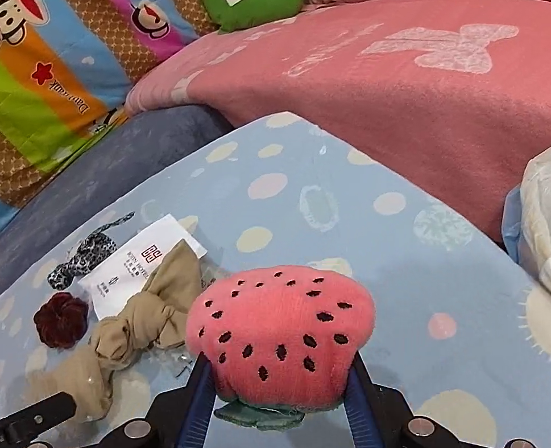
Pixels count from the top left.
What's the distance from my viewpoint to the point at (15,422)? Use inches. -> 5.0 in
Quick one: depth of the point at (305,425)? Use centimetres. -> 18.1 cm
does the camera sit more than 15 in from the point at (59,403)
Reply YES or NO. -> NO
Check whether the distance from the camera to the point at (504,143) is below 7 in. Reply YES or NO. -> NO
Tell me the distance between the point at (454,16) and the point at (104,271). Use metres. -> 0.745 m
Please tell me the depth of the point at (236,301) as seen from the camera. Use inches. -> 4.6 in
